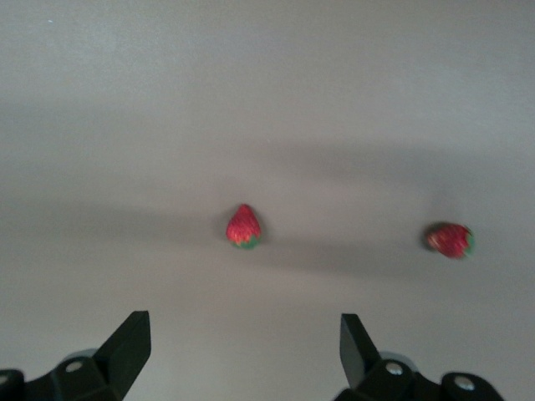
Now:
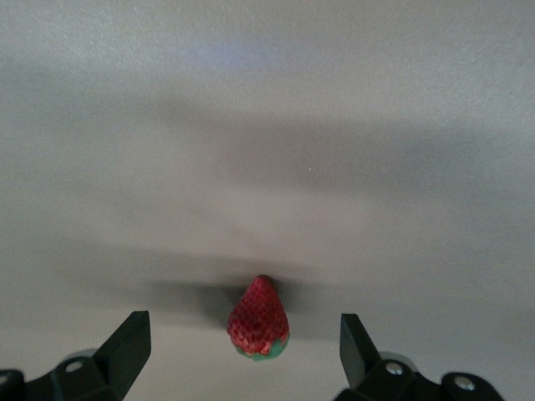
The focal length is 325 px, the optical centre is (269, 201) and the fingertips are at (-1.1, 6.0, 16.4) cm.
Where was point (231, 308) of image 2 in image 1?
[226, 226]
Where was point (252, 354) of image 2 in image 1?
[240, 243]
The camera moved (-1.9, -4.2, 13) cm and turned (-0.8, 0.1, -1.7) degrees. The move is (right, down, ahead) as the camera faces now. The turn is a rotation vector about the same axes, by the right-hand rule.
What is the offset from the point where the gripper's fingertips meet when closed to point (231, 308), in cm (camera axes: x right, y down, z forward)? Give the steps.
Match in image 1: (226, 226)
Lens distortion: small
Corrected for the turn = (226, 226) rotated by (0.8, -0.1, 1.7) degrees = (225, 220)
Parallax in y = 220 - 308 = -88 px
Pixels from centre = 220 - 201 = 19 px
Depth = (focal length * move down - pixels from centre * move ahead) / parallax = (325 * (-4.2) - 19 * 13) / (-88) = (-1365 - 247) / (-88) = -1612 / (-88) = 18.3 cm
Right of the camera = (x - centre x) * depth / focal length = (231 - 269) * 18.3 / 325 = -2.1 cm
Down from the camera = (y - centre y) * depth / focal length = (308 - 201) * 18.3 / 325 = 6.0 cm
Offset = (right, down, depth) - fingertips = (-2.1, 6.0, 18.3) - (-1.1, 6.0, 16.4) = (-1.0, 0.0, 1.9) cm
Between the fingers? no
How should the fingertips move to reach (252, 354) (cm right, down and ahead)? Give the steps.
Match in image 1: (240, 243)
Lens distortion: small
Corrected for the turn = (240, 243) rotated by (0.8, -0.1, 1.7) degrees = (238, 238)
Parallax in y = 238 - 354 = -116 px
Pixels from centre = 238 - 201 = 37 px
Depth = (focal length * move down - pixels from centre * move ahead) / parallax = (325 * (-4.2) - 37 * 13) / (-116) = (-1365 - 481) / (-116) = -1846 / (-116) = 15.9 cm
Right of the camera = (x - centre x) * depth / focal length = (252 - 269) * 15.9 / 325 = -0.8 cm
Down from the camera = (y - centre y) * depth / focal length = (354 - 201) * 15.9 / 325 = 7.5 cm
Offset = (right, down, depth) - fingertips = (-0.8, 7.5, 15.9) - (-1.1, 6.0, 16.4) = (0.3, 1.5, -0.5) cm
Between the fingers? maybe
